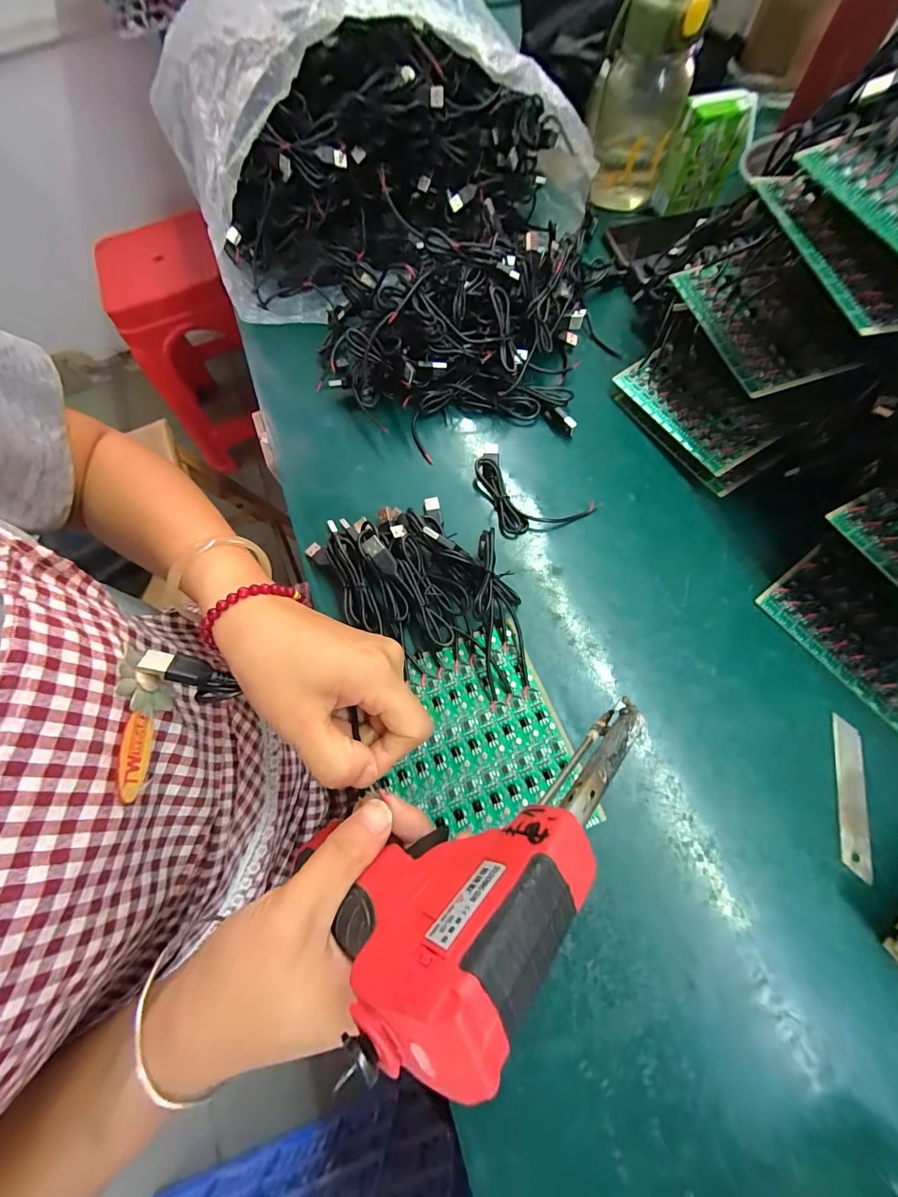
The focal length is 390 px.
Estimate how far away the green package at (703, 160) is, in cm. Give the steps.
Opposite edges: (733, 89), (682, 213)
Actual size ~ 15.3 cm
Size in pixels = sqrt((733 - 682)**2 + (213 - 89)**2) = 134 px
Distance from the camera = focal length * actual size / size in pixels = 390 * 15.3 / 134 = 44.5 cm
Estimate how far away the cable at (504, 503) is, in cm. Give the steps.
Opposite edges: (477, 459), (586, 517)
Actual size ~ 11.1 cm
Size in pixels = sqrt((586 - 477)**2 + (517 - 459)**2) = 123 px
Distance from the camera = focal length * actual size / size in pixels = 390 * 11.1 / 123 = 35.2 cm
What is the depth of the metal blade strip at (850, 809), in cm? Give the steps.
Opposite edges: (846, 720), (858, 878)
Actual size ~ 10.7 cm
Size in pixels = sqrt((858 - 846)**2 + (878 - 720)**2) = 158 px
Distance from the camera = focal length * actual size / size in pixels = 390 * 10.7 / 158 = 26.4 cm
